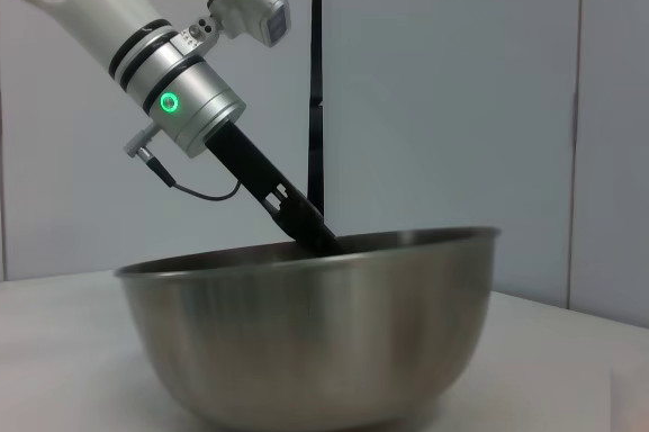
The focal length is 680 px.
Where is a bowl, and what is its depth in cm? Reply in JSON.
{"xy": [272, 340], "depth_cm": 30.3}
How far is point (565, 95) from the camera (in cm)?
65.4
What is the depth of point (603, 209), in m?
0.636
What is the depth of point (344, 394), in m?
0.311
